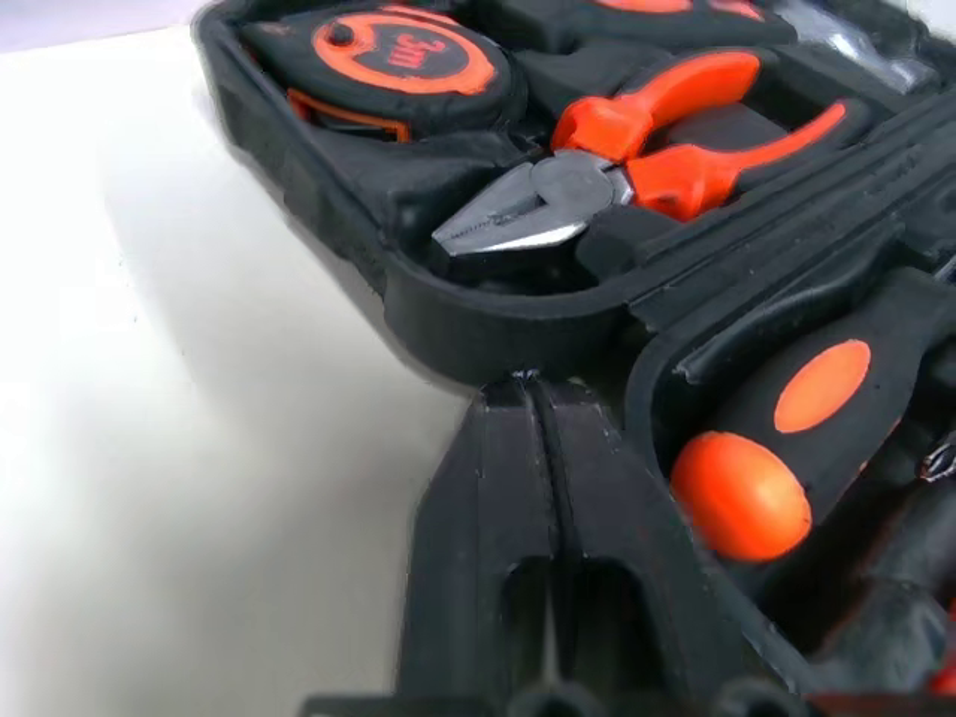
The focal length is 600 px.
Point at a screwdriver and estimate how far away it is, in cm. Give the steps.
Pixel: (795, 436)
Endpoints: (781, 352), (877, 448)
Apparent size = sqrt((877 - 781)^2 + (448 - 352)^2) = 136 px
Real size ≈ 2.1 cm
Depth = focal length * real size / apparent size = 600 * 2.1 / 136 = 9.3 cm
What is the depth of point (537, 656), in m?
0.06
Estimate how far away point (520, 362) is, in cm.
10.0
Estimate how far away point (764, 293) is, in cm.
10.4
